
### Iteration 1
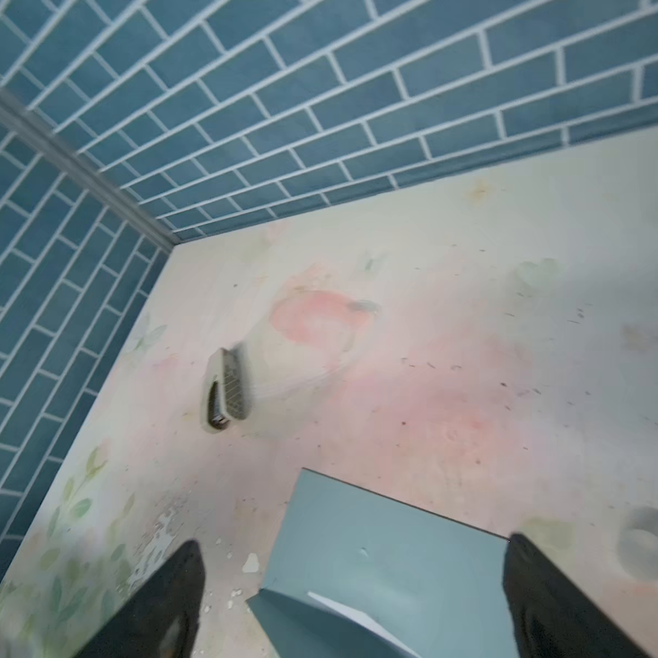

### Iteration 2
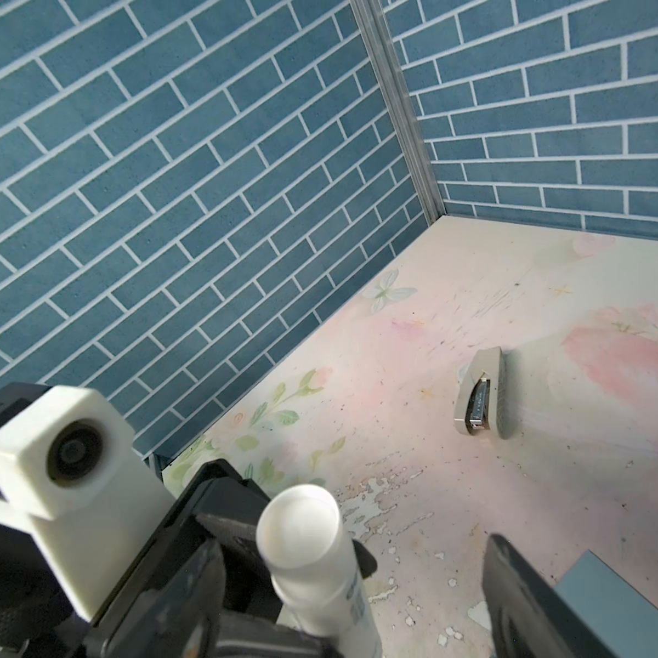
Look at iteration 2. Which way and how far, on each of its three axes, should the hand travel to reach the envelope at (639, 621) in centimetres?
Right by 20.6 centimetres; down by 19.2 centimetres; forward by 8.7 centimetres.
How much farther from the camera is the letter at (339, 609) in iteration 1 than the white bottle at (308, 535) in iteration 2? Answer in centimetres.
20.8 centimetres.
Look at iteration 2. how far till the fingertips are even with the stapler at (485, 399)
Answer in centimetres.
27.7 centimetres.
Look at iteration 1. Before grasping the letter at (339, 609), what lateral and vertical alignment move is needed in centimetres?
Left by 0.5 centimetres; down by 23.4 centimetres.
